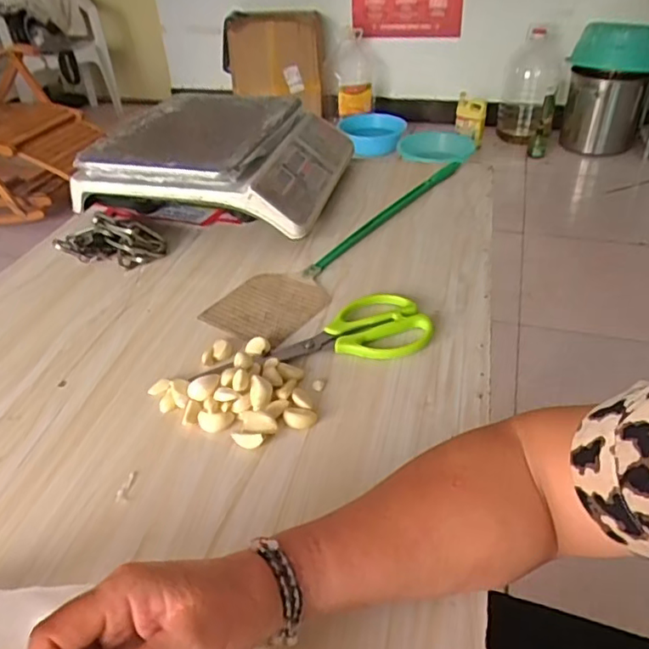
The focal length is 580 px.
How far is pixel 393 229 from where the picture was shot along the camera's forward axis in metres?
0.763

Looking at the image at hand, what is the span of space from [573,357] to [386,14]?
1.745 metres

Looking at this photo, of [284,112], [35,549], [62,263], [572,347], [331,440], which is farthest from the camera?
[572,347]

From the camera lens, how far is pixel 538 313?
6.038ft

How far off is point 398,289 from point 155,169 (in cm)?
33.5

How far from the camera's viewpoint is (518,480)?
37.6cm

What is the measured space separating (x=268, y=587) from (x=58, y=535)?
7.88 inches

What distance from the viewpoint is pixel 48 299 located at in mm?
664

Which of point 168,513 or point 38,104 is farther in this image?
point 38,104

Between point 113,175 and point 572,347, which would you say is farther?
point 572,347

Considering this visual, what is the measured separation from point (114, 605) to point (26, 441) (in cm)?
27.5

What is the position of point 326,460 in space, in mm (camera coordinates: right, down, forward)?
(2, 112, 476)

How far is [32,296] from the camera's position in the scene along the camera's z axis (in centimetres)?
66.4

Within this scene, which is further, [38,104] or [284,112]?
[38,104]

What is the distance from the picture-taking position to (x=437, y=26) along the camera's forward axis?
258.4 cm

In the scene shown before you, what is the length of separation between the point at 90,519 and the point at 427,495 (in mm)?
252

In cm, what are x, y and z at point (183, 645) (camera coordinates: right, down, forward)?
(-6.5, 14.7, 26.7)

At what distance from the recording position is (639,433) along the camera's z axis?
31.4cm

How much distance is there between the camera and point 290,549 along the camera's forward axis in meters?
0.327

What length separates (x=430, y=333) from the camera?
0.584 metres

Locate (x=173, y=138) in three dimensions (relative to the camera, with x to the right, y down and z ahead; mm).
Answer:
(-214, -264, 825)

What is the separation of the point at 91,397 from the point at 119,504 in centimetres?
13.8

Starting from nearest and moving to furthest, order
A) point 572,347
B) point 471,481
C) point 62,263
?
1. point 471,481
2. point 62,263
3. point 572,347
